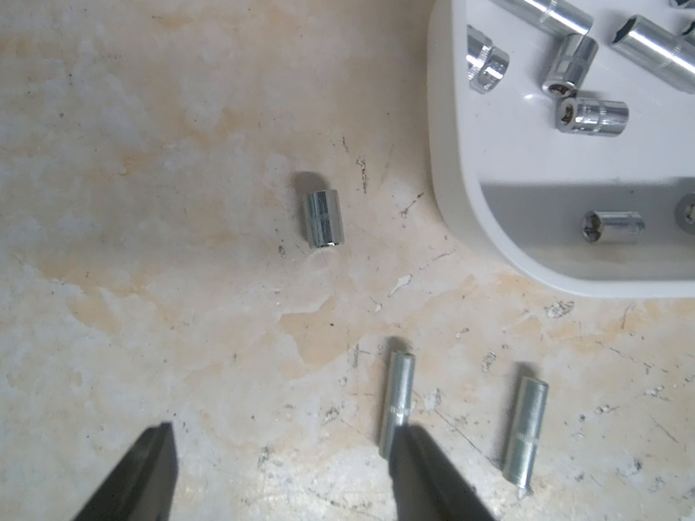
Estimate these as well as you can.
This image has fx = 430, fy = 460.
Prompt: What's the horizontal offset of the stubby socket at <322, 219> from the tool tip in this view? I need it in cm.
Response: From here, 1.4 centimeters right.

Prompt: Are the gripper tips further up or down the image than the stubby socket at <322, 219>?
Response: In the image, the gripper tips appear further down.

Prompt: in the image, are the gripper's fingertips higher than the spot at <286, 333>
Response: Nope.

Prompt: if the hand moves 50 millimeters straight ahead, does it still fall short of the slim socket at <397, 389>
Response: yep

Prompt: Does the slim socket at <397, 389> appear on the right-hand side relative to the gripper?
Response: yep

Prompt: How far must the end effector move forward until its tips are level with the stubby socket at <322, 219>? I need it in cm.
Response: I'd say 11.7 centimeters.

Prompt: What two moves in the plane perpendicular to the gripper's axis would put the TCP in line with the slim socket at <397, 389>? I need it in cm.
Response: Shift 4.9 centimeters right and 7.8 centimeters down.

